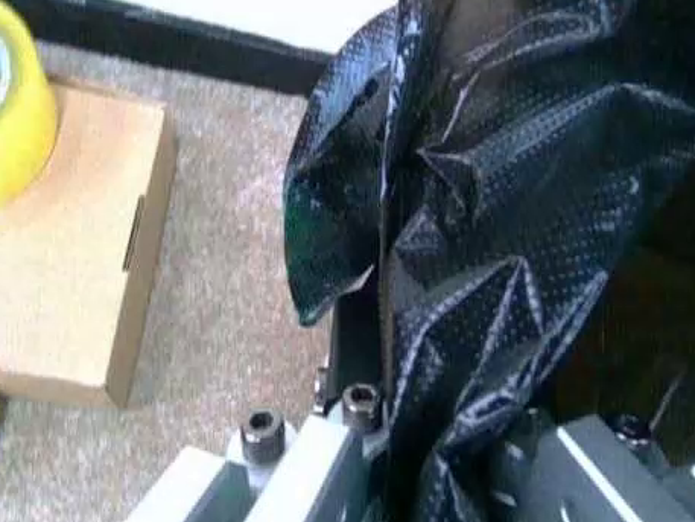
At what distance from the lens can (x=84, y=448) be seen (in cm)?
37.4

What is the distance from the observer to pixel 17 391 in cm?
36.3

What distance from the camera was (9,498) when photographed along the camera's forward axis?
35.4 cm

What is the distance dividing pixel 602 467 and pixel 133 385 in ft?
1.267

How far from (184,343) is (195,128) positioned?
164 millimetres

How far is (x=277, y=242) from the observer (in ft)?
1.522

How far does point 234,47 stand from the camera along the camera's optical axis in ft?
1.576

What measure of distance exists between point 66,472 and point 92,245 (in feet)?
0.416

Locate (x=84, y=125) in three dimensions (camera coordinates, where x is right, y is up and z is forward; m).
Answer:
(-0.206, 0.080, 0.397)

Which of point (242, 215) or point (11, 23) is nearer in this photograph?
point (11, 23)

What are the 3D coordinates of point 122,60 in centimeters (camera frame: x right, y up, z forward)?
(-21.9, 14.7, 49.4)

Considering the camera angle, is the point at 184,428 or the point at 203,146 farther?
the point at 203,146

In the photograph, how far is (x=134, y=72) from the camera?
0.493 m

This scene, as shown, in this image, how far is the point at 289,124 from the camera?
508mm

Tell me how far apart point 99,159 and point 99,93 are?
0.158 feet

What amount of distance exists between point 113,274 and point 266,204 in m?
0.152

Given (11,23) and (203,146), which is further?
(203,146)

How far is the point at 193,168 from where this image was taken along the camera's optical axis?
1.551ft

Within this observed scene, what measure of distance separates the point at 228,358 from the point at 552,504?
0.362m

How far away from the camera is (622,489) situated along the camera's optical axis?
7.1 cm

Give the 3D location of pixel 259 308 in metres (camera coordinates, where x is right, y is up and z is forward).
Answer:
(-0.077, -0.031, 0.438)
